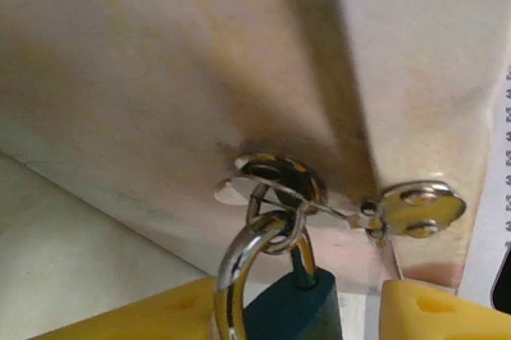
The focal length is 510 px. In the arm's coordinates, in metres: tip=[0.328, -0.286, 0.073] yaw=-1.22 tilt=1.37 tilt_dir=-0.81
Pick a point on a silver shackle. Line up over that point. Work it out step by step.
Silver shackle: pixel (258, 231)
Spot straight below the gripper: (45, 277)
Error right in the image ≈ -0.019 m, after correcting for the viewing angle (in raw pixels, the point is right of the landing spot)
Error up in the image ≈ 0.019 m
Image right, in the arm's axes = (cos(yaw), sin(yaw)) = (cos(-1.22), sin(-1.22)) = (0.344, -0.939)
Image up, in the arm's axes = (-sin(yaw), cos(yaw)) = (0.939, 0.344)
Move = error right × image right + error up × image up = -0.019 × (0.344, -0.939) + 0.019 × (0.939, 0.344) = (0.011, 0.024) m
Target = tip + move = (0.328, -0.286) + (0.011, 0.024) = (0.339, -0.262) m
Length of the move = √(0.011² + 0.024²) = 0.026 m
Already lined up (within 0.02 m)? 0.026 ≥ 0.02, so no
